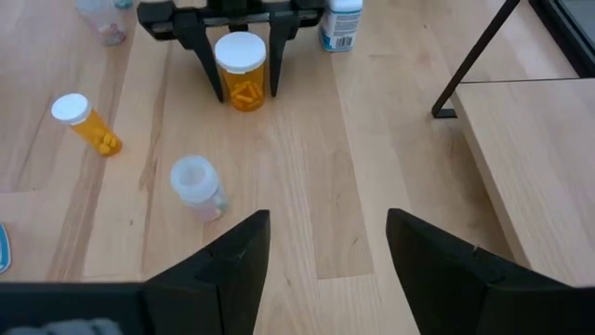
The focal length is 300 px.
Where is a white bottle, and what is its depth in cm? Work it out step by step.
Pixel: (337, 27)
Opposite edges: (319, 25), (357, 25)
Apparent span = 357 - 319 = 38 px
Physical span ≈ 4.4 cm
Distance from the camera = focal length × physical span / apparent span = 300 × 4.4 / 38 = 34.7 cm
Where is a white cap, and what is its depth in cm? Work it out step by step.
Pixel: (240, 47)
Opposite edges: (215, 53), (265, 53)
Apparent span = 265 - 215 = 50 px
Physical span ≈ 4.4 cm
Distance from the camera = focal length × physical span / apparent span = 300 × 4.4 / 50 = 26.4 cm
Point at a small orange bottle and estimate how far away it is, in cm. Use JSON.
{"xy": [72, 112], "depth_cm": 23.2}
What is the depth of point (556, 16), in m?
0.390
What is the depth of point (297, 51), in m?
0.359
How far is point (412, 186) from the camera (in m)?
0.285
